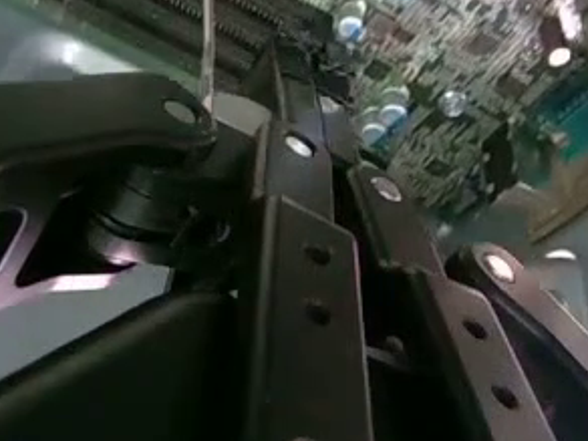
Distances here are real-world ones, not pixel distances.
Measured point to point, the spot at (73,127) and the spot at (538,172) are 16.5 cm apart.
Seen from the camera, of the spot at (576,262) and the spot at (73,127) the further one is the spot at (576,262).
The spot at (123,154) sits 10.0 cm from the camera.
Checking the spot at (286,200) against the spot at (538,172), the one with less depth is the spot at (286,200).
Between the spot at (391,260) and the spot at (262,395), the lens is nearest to the spot at (262,395).
